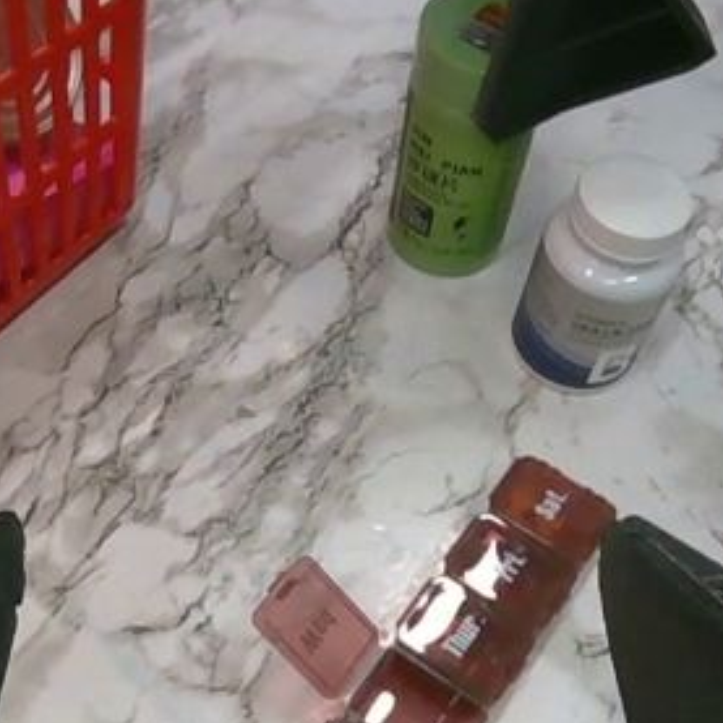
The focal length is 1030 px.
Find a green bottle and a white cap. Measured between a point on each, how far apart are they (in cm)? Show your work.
Green bottle: at (450, 131), depth ≈ 36.5 cm
White cap: at (632, 202), depth ≈ 34.0 cm
Offset in the image plane ≈ 6.6 cm
Depth offset = 36.5 − 34.0 = 2.5 cm
Straight-line distance = √(offset in the image plane² + depth offset²) = √(6.6² + 2.5²) = 7.1 cm
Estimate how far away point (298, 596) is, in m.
0.308
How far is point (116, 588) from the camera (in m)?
0.348
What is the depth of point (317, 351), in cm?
40.5
